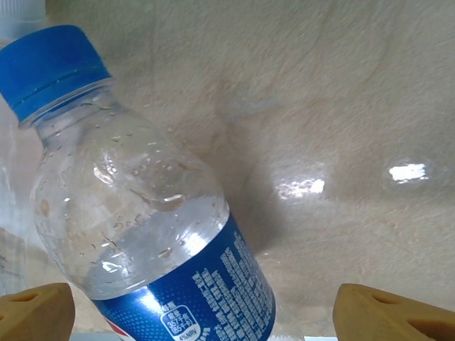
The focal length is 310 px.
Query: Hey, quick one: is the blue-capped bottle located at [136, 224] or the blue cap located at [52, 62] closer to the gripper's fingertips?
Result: the blue-capped bottle
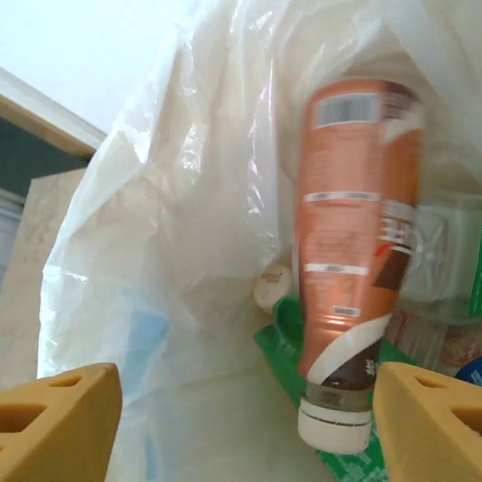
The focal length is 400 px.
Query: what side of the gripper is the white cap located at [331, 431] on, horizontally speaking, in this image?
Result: right
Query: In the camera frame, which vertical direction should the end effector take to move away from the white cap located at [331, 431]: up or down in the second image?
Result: up
